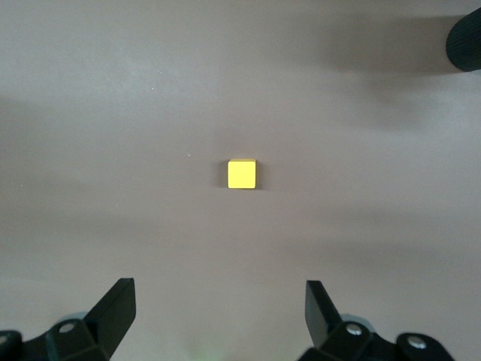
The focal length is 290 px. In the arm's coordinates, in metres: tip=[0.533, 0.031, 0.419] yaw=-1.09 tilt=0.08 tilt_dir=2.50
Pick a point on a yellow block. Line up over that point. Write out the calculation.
Yellow block: pixel (242, 173)
Going straight down, the gripper lands at: (249, 183)
Gap right in the image ≈ -0.012 m
Gap up in the image ≈ 0.019 m
Image right, in the arm's axes = (cos(yaw), sin(yaw)) = (cos(-1.09), sin(-1.09)) = (0.462, -0.887)
Image up, in the arm's axes = (-sin(yaw), cos(yaw)) = (0.887, 0.462)
Move = gap right × image right + gap up × image up = -0.012 × (0.462, -0.887) + 0.019 × (0.887, 0.462) = (0.011, 0.019) m
New position = tip + move = (0.533, 0.031) + (0.011, 0.019) = (0.544, 0.050) m
Distance to move = √(0.011² + 0.019²) = 0.022 m
Already lined up (within 0.02 m)? 0.022 ≥ 0.02, so no
